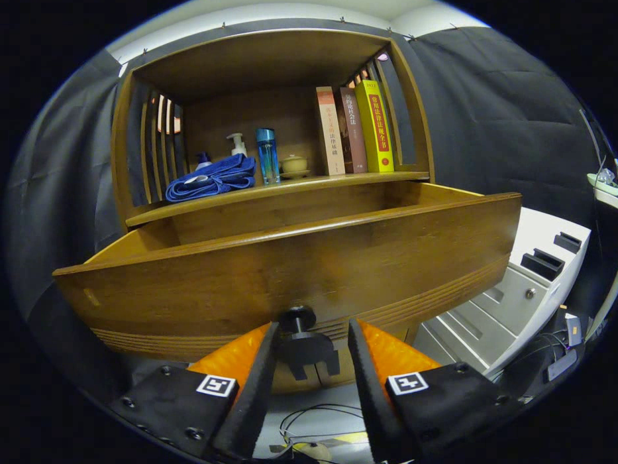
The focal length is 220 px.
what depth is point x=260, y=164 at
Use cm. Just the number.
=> 59.8
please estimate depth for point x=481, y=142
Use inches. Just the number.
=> 35.0
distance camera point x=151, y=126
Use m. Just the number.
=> 0.355
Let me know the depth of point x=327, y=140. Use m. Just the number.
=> 0.478
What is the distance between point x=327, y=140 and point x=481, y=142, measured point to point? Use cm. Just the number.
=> 114.6
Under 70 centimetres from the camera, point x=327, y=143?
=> yes
